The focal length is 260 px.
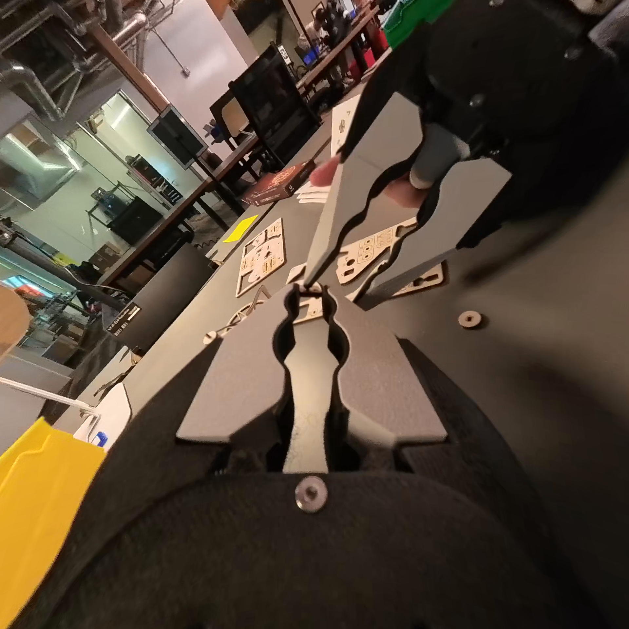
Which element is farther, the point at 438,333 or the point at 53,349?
the point at 53,349

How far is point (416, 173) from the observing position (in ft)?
0.514

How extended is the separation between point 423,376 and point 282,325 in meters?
0.053

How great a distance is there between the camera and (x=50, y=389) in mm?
3988

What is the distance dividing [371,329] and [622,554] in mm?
102

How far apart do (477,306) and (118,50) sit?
5733 mm

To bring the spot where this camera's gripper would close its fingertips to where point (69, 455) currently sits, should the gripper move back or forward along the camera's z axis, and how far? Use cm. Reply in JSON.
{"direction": "forward", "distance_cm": 4.4}

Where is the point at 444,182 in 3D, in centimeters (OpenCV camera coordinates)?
(6.2, -6.3, 12.7)

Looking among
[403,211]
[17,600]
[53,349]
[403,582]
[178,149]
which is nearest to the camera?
[403,582]

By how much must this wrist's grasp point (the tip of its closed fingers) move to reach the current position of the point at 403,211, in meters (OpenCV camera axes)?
(0.088, -0.087, 0.112)

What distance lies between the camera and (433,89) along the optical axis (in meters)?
0.126

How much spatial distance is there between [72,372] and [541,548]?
589.3 cm

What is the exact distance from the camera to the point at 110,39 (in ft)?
11.657

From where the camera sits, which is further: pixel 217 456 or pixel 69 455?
pixel 69 455

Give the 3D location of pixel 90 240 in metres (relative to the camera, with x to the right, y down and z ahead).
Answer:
(-4.205, -1.393, 4.956)

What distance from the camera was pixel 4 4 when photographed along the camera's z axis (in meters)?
2.925

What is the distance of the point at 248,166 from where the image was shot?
223.9 cm

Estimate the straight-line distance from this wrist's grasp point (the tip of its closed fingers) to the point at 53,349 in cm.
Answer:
610.4

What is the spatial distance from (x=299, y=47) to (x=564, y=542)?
20.171 feet

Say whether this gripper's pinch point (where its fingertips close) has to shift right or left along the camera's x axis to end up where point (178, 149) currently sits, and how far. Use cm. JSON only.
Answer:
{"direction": "left", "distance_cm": 95.2}

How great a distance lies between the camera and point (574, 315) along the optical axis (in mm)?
126

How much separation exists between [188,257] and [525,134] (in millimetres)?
612

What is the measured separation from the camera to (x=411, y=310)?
0.185m

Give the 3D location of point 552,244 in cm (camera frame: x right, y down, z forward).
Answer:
(13.8, -4.1, 15.3)

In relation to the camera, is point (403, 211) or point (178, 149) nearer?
point (403, 211)

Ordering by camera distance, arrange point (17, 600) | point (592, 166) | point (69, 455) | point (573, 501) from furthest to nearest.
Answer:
point (69, 455) > point (592, 166) > point (17, 600) > point (573, 501)

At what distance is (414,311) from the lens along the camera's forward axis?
0.183m
